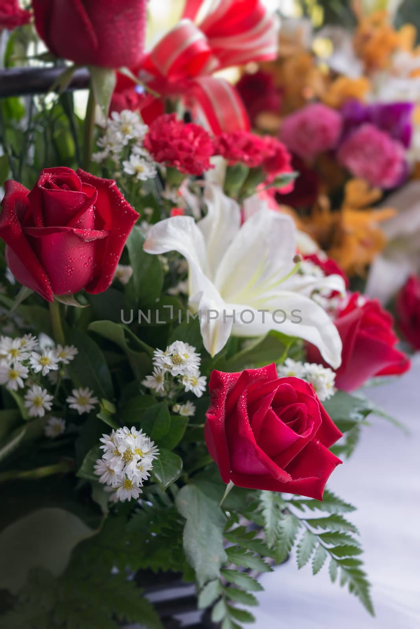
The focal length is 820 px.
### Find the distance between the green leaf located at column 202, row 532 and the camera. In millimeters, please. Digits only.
483

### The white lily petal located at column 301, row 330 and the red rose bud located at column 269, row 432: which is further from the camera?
white lily petal

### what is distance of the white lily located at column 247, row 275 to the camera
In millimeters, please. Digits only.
568

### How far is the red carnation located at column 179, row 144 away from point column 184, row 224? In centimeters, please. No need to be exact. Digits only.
6

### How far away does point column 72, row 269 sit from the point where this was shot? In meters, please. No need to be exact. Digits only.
0.46

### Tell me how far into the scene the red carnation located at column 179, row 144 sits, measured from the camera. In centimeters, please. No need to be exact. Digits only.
54

